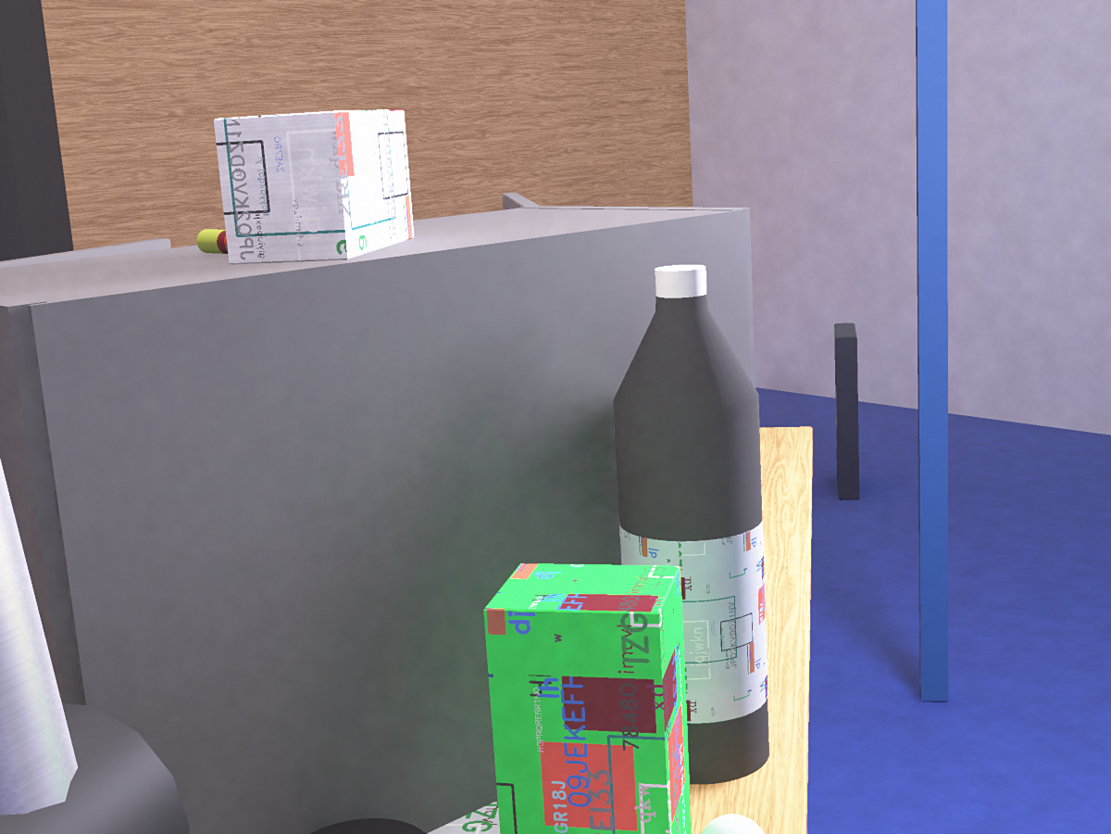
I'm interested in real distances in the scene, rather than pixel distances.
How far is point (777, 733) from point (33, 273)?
0.541m

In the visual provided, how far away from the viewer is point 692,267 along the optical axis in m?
0.831

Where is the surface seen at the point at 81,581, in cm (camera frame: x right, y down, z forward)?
(-22.2, 7.7, 65.6)

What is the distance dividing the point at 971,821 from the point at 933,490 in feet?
1.845

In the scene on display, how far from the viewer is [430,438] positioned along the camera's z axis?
784 millimetres

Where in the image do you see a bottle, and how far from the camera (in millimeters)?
(700, 516), 819 millimeters

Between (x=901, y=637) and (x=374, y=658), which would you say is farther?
(x=901, y=637)

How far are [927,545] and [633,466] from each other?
1.651m

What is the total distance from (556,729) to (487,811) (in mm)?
188

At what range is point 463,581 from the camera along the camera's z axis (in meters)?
0.812

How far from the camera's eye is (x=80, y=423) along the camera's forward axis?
2.122 feet

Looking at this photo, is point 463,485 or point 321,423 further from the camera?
point 463,485

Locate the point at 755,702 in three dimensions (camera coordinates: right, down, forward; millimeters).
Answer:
(122, 175, 859)

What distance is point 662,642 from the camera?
659mm

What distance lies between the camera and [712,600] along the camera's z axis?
2.725 feet

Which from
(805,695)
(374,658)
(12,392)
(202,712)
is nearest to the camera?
(12,392)

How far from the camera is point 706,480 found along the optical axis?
2.675 ft

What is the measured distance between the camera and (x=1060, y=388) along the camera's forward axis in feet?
14.077
